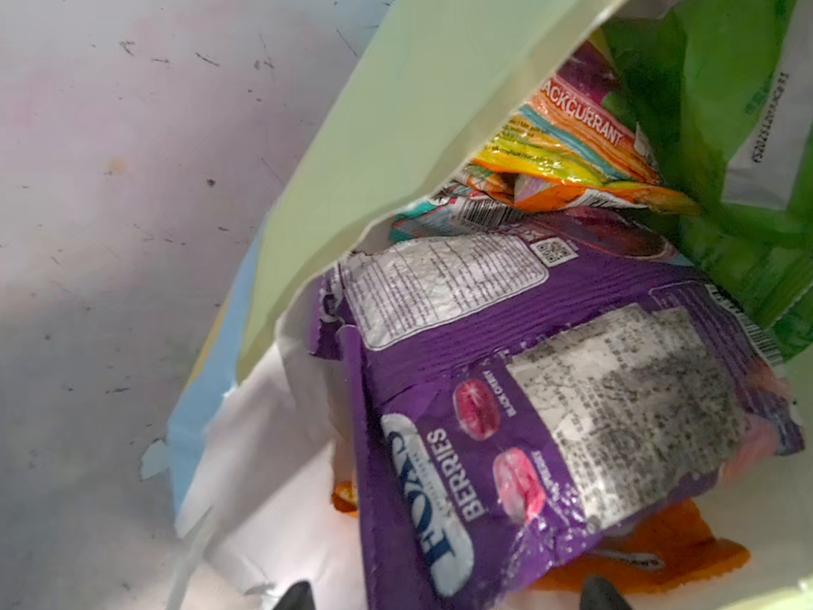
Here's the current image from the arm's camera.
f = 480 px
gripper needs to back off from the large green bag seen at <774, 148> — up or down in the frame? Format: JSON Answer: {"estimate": "down"}
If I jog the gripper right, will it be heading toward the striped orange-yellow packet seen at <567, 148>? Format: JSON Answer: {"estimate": true}
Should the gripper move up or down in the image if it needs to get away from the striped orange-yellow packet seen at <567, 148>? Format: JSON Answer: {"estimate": "down"}
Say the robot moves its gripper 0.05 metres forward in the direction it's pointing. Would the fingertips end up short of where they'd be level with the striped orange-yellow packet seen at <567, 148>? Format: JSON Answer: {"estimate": true}
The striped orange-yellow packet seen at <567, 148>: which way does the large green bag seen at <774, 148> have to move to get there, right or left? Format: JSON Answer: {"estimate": "left"}
